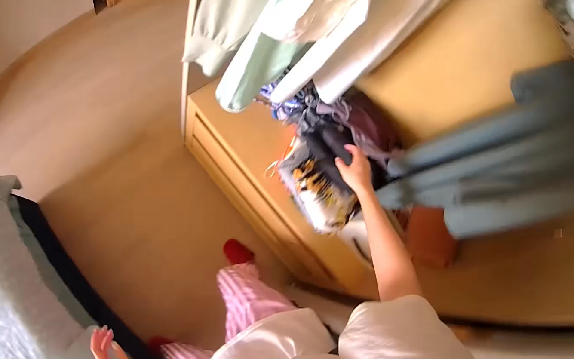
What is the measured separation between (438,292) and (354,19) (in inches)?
24.91

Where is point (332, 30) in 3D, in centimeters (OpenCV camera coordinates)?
(7.8, -24.4, 38.4)

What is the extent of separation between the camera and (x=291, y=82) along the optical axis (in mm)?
570

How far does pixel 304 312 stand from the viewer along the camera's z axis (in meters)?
0.518

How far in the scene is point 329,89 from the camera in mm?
699

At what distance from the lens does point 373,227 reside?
47.5 cm

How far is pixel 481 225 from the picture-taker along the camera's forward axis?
0.367 metres

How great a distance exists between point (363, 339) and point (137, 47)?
5.320 feet

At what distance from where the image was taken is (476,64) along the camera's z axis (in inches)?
19.82

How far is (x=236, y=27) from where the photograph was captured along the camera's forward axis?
442mm

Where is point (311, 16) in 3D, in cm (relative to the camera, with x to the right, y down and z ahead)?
(3.6, -22.1, 31.3)

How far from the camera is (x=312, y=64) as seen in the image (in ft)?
1.583

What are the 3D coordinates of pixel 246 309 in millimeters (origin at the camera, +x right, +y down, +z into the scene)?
(-96, 316, 587)

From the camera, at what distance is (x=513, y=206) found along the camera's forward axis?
342 millimetres
